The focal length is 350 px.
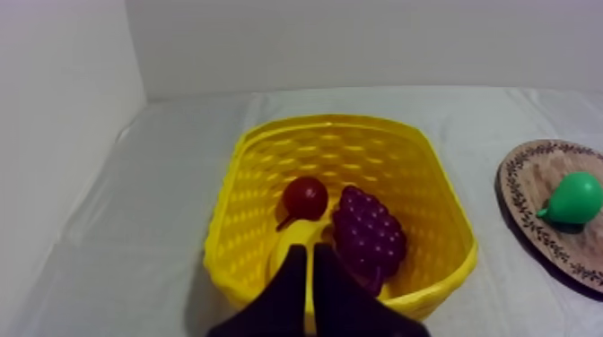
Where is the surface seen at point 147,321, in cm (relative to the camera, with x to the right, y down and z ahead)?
(-15.0, 14.6, 29.2)

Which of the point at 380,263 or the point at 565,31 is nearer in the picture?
the point at 380,263

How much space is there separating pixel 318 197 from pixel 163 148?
321mm

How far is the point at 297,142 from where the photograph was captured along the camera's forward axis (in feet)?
1.23

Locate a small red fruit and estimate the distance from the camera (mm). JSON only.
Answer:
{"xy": [305, 197], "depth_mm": 358}

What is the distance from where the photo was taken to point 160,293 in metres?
0.32

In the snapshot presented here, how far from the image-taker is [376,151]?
14.33 inches

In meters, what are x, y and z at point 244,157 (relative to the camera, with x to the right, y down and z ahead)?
(-0.055, -0.014, 0.333)

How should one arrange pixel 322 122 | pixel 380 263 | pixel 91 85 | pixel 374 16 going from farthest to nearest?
1. pixel 374 16
2. pixel 91 85
3. pixel 322 122
4. pixel 380 263

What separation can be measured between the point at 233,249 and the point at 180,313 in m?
0.10

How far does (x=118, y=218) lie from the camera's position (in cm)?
42.0

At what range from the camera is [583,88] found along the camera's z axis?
0.67 m

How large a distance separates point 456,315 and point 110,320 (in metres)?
0.34

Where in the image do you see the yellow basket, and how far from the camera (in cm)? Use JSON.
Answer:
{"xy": [246, 224], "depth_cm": 31.2}

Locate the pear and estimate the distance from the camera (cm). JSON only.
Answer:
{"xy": [570, 197], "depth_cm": 32.0}

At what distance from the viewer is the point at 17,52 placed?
0.31 meters

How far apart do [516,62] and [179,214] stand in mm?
757

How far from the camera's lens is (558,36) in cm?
61.2

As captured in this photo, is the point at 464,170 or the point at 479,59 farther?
the point at 479,59

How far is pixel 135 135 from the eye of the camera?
0.60 metres

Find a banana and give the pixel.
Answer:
(296, 239)
